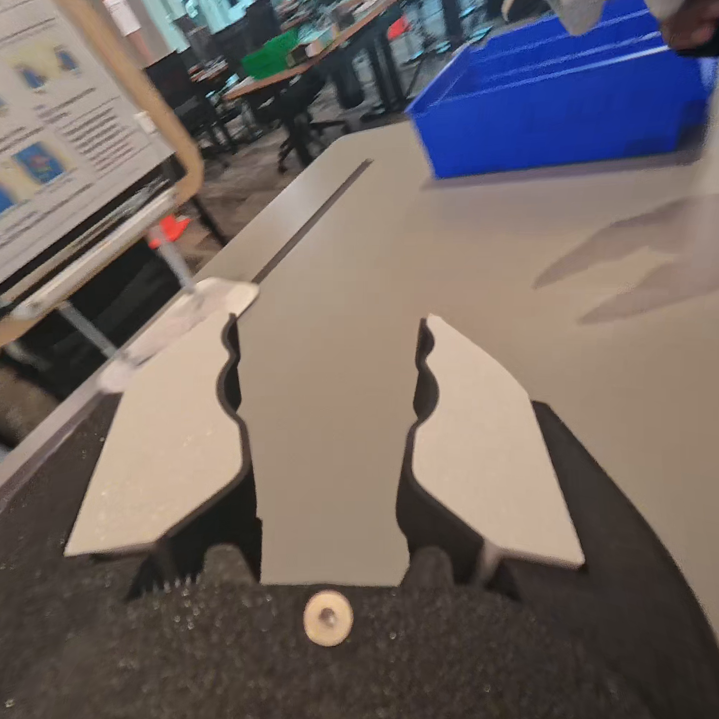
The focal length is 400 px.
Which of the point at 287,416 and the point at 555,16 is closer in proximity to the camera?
the point at 287,416

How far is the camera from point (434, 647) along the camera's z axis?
49 mm

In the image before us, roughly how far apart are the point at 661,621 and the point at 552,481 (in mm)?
23

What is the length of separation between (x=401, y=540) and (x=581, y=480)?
20.9 centimetres

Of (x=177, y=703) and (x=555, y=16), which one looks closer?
(x=177, y=703)

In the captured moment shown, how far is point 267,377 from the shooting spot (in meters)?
0.415

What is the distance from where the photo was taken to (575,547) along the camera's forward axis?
0.066 metres

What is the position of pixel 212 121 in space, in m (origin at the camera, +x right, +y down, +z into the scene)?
(-1.549, -2.476, 3.918)

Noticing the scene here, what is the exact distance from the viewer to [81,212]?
38.7 centimetres

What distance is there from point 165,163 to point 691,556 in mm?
565

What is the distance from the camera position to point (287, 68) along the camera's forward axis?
2116mm

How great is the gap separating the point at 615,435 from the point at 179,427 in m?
0.268

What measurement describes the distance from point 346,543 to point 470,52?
27.16 inches

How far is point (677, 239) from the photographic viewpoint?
1.128 feet

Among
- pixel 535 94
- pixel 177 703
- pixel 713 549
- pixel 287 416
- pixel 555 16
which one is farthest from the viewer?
pixel 555 16

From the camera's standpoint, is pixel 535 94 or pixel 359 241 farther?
pixel 359 241

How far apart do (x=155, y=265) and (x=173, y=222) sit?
7.555 ft

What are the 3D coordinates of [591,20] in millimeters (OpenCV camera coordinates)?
(155, -231, 273)

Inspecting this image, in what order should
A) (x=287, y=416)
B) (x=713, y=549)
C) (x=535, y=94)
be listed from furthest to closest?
(x=535, y=94) > (x=287, y=416) > (x=713, y=549)

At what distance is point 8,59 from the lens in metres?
0.335

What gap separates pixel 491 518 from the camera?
2.70 inches

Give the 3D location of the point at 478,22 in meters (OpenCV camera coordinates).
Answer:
(1.097, -3.216, 3.753)

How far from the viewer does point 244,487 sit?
0.070 meters
